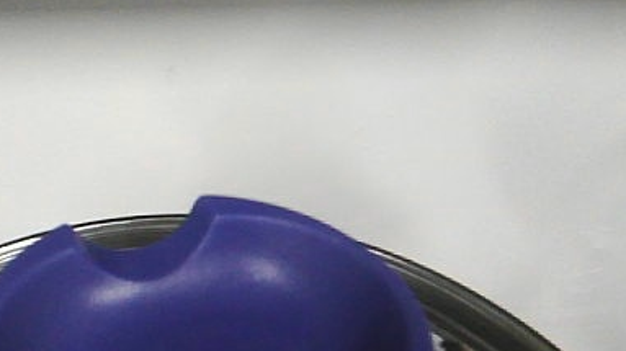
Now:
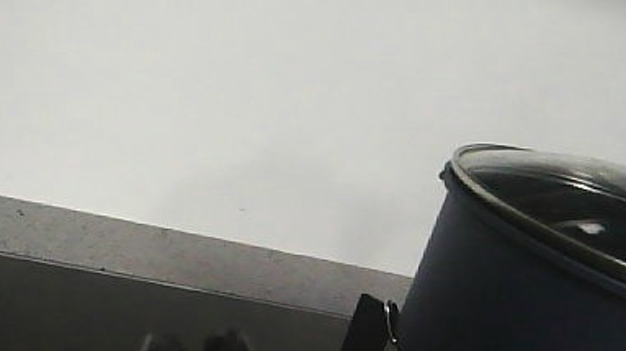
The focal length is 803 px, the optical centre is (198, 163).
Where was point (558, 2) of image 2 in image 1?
[620, 63]
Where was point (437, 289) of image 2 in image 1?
out of view
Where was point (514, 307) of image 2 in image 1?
out of view
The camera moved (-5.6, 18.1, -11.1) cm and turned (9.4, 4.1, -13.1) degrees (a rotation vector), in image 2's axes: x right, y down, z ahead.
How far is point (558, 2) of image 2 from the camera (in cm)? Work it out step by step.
Same point in image 1: (620, 63)
Lens distortion: small
With the camera's turn undone = (620, 63) rotated by (-9.4, -4.1, 13.1) degrees = (547, 284)
Disparity in y = 284 - 2 = 282 px
Pixels from centre = 284 - 163 = 121 px
Depth = (focal length × move down - pixels from centre × move ahead) / disparity = (803 × 18.1 - 121 × (-11.1)) / 282 = (14534.3 - (-1343.1)) / 282 = 15877.4 / 282 = 56.3 cm
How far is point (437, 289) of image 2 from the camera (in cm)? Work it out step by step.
Same point in image 1: out of view, so can't triangulate
Estimated depth ≈ 32.0 cm
